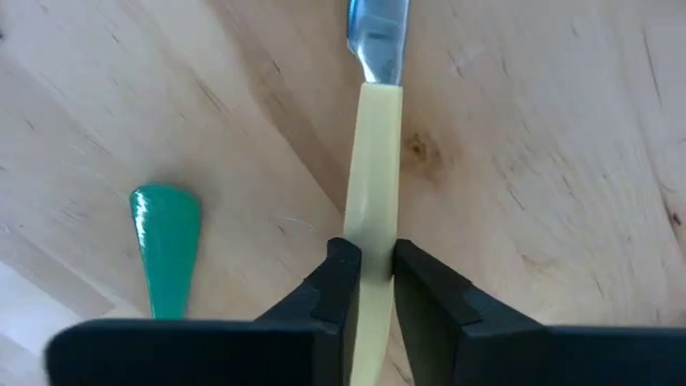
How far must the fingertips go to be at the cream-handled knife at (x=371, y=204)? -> It measures 18 mm.
